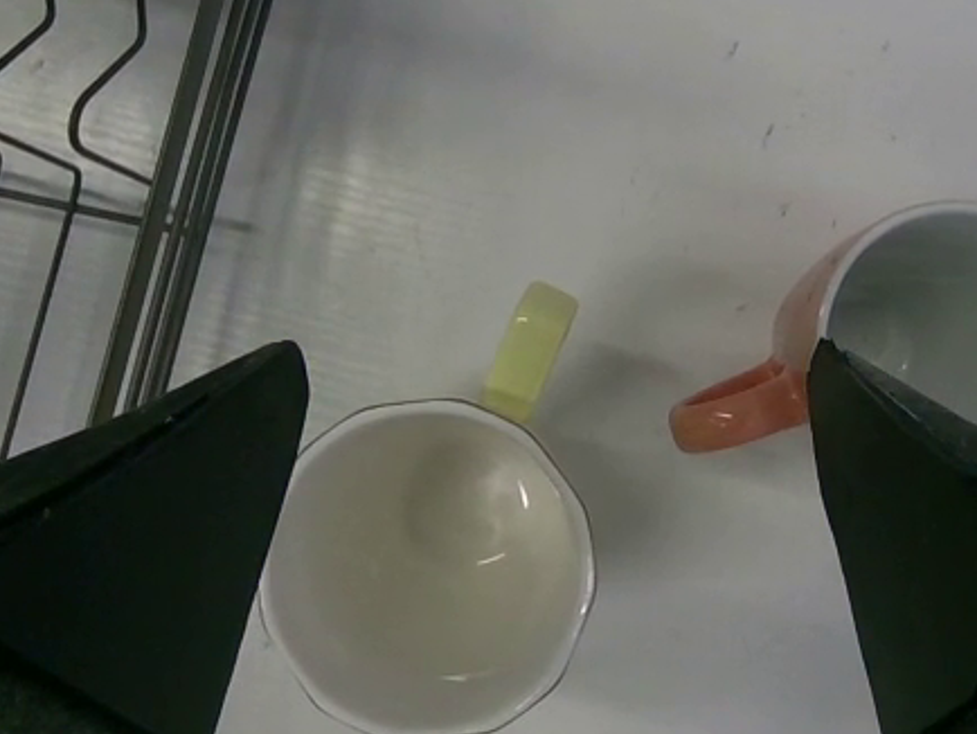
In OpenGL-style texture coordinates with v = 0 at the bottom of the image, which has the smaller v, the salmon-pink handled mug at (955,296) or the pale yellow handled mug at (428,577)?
the pale yellow handled mug
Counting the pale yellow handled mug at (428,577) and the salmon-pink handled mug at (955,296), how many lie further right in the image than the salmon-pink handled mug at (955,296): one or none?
none
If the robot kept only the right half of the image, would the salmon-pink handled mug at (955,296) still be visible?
yes
